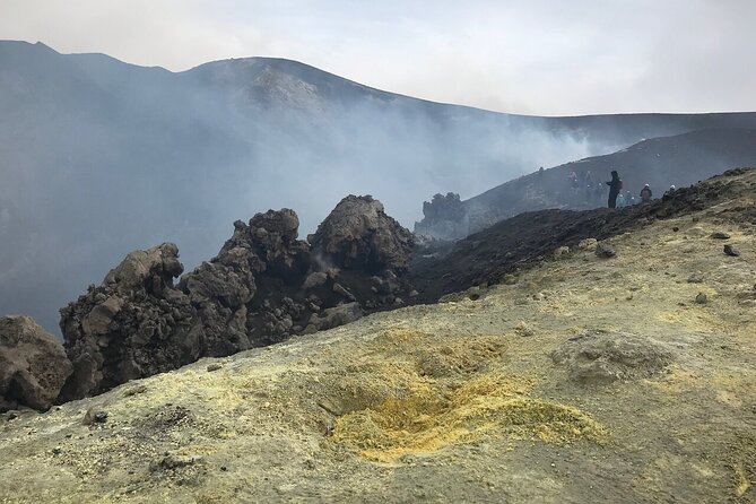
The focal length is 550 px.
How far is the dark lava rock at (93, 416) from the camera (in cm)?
697.3
